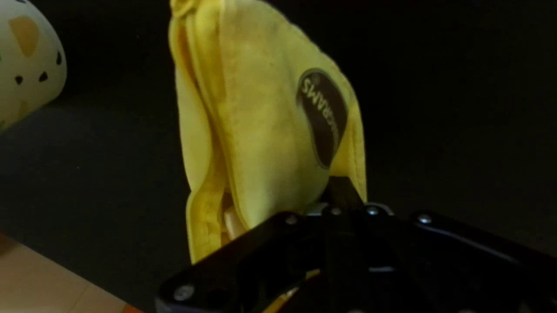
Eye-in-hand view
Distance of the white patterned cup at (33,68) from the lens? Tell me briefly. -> In camera coordinates, the white patterned cup at (33,68) has a depth of 0.141 metres.
